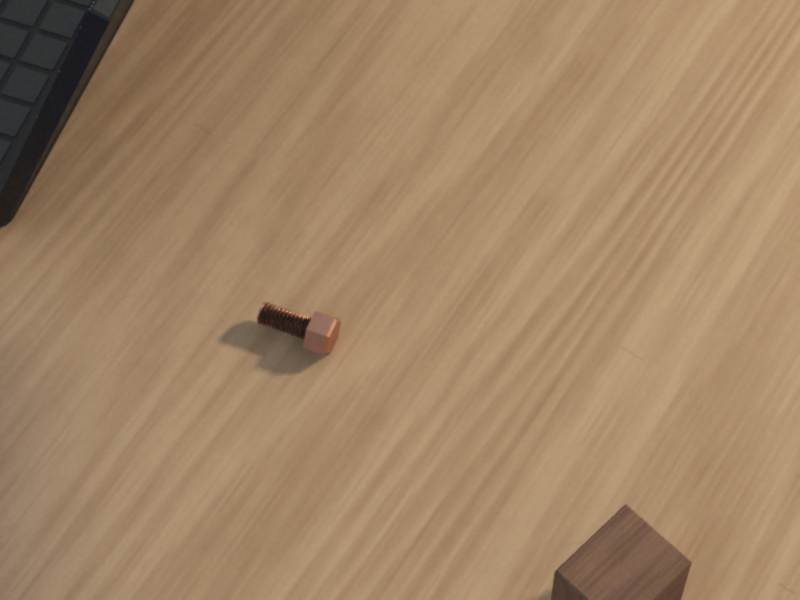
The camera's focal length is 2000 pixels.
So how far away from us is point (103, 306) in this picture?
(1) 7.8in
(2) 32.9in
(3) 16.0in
2
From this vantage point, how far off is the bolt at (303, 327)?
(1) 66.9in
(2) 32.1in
2
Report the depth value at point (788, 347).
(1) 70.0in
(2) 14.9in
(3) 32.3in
3
